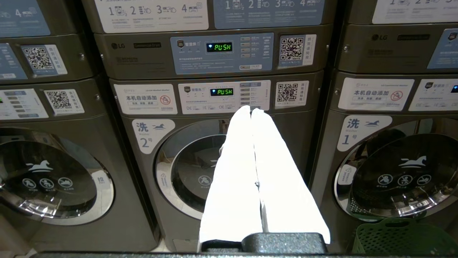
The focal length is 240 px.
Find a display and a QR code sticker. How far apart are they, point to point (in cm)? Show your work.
Display: at (213, 47), depth ≈ 65.3 cm
QR code sticker: at (291, 46), depth ≈ 66.1 cm
Difference in the image plane ≈ 21.6 cm
Depth difference = 66.1 - 65.3 = 0.8 cm
Total distance = √(difference in the image plane² + depth difference²) = √(21.6² + 0.8²) = 21.6 cm
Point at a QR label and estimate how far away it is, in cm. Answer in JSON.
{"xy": [62, 98], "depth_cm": 75.1}
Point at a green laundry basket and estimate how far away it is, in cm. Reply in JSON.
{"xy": [396, 237], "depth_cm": 105.8}
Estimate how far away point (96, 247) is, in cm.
121.6
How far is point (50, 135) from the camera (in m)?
0.839
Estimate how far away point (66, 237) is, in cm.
118.7
